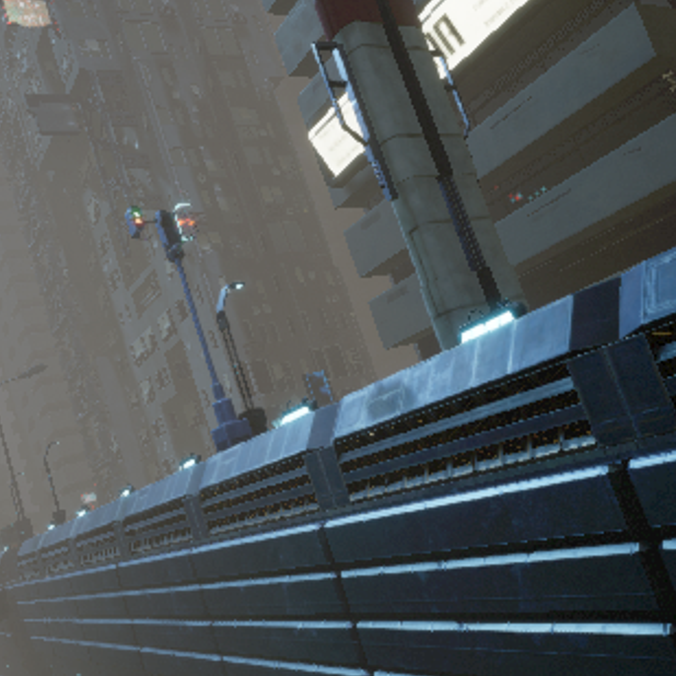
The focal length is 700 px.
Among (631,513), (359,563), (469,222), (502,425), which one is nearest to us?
(631,513)

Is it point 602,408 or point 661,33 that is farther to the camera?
point 661,33

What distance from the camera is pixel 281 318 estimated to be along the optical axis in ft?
155

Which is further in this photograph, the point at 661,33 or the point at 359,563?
the point at 661,33

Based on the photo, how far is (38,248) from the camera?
193ft

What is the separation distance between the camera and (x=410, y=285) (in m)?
26.7

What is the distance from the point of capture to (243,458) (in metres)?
16.3

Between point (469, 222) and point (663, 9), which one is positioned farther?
point (663, 9)

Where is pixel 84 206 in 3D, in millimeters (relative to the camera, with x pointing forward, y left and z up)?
(54729, 20658, 10529)

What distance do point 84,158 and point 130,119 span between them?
893 centimetres

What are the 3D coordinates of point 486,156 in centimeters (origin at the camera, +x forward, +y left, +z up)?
(2369, -428, 548)

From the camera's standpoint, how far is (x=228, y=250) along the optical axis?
147ft

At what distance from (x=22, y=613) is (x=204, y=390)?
17478 millimetres

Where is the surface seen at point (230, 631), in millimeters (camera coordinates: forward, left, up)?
(16413, 2667, -7221)

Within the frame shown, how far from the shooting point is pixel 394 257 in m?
27.4

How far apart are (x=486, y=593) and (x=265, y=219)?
1547 inches

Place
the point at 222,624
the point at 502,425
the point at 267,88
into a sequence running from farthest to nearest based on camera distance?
the point at 267,88, the point at 222,624, the point at 502,425

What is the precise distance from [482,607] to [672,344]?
450cm

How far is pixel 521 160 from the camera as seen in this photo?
23755mm

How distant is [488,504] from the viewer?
10.2 meters

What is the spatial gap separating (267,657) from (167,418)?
117 ft

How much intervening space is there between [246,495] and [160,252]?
32805 mm

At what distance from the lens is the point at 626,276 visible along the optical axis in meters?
9.80
